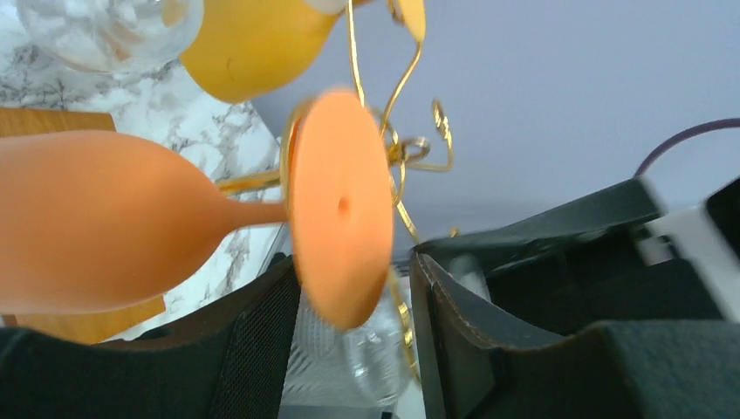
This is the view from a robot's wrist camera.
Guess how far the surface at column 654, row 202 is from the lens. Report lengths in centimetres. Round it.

About 18 centimetres.

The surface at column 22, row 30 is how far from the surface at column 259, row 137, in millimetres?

About 311 millimetres.

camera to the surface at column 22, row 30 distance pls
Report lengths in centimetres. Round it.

About 34 centimetres.

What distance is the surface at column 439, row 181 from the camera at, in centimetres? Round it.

About 72 centimetres.

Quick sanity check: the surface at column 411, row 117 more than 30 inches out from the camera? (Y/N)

N.

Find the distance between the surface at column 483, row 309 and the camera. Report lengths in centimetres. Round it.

About 9 centimetres.

